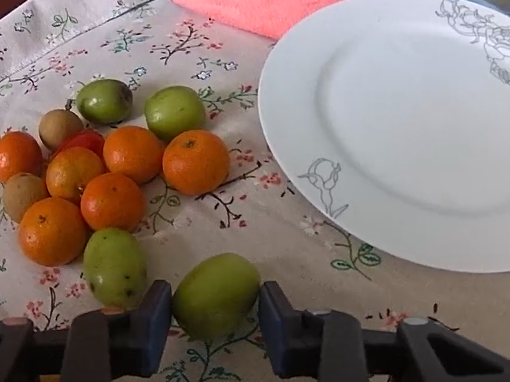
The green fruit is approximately 24 millimetres in width.
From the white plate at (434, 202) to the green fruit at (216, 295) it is 114 millimetres.
